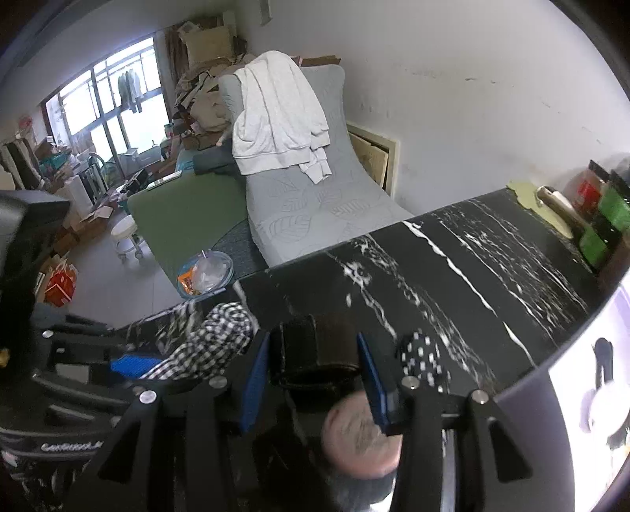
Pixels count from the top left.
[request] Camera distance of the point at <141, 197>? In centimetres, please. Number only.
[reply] 68.0
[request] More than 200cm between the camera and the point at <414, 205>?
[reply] No.
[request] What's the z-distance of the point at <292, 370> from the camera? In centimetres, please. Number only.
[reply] 9.4
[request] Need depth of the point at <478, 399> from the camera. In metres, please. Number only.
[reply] 0.061
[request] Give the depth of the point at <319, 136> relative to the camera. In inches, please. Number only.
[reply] 28.3
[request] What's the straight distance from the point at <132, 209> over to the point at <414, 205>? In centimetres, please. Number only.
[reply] 102.1
